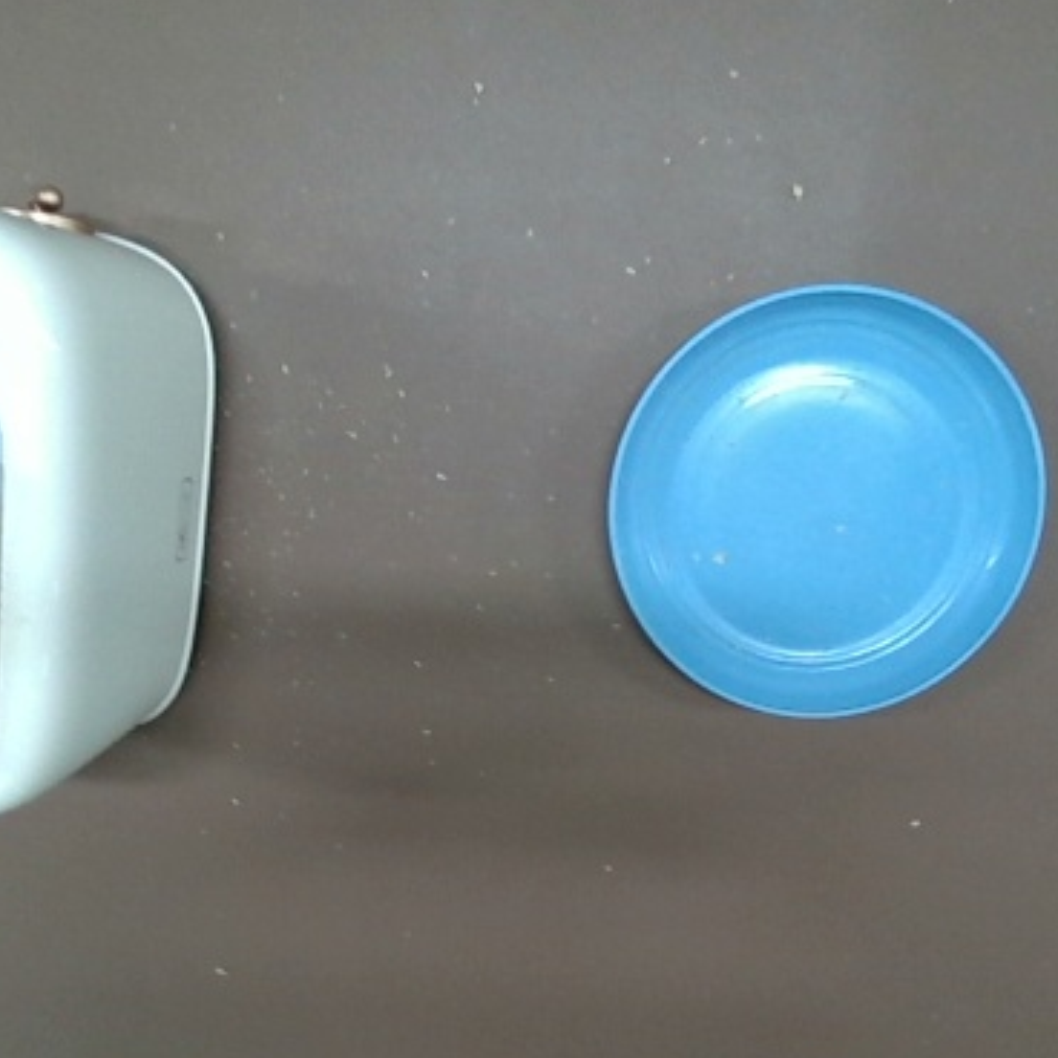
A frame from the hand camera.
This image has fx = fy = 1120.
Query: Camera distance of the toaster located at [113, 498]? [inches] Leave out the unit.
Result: 16.4
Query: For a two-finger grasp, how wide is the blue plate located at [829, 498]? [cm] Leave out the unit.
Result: 19.9
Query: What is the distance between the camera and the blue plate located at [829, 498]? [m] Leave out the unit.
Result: 0.525
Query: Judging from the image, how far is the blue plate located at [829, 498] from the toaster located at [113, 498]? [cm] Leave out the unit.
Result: 31.6
